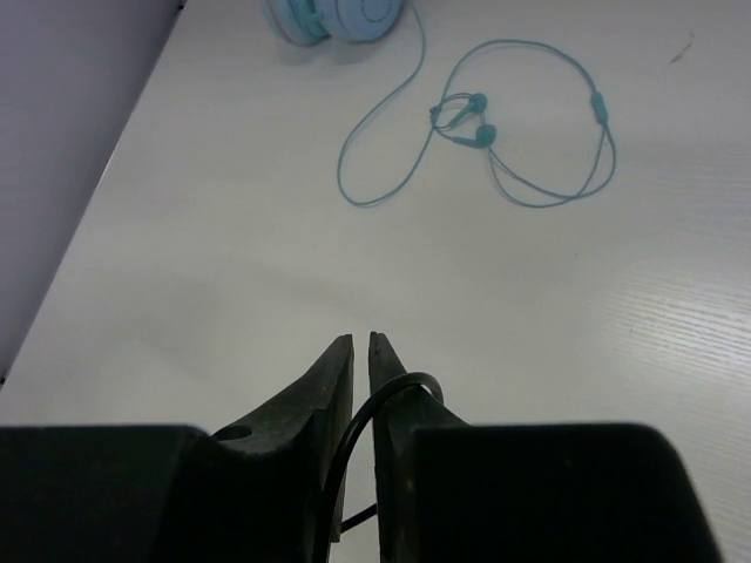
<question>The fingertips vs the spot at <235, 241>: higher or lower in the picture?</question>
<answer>In the picture, the fingertips appear lower than the spot at <235, 241>.</answer>
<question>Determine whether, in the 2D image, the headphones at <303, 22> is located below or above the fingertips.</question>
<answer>In the 2D image, the headphones at <303, 22> is above the fingertips.</answer>
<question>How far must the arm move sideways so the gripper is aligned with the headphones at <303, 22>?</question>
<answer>For the headphones at <303, 22>: 6.8 cm to the left.</answer>
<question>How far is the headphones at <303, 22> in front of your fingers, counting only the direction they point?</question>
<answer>41.8 cm in the pointing direction.</answer>
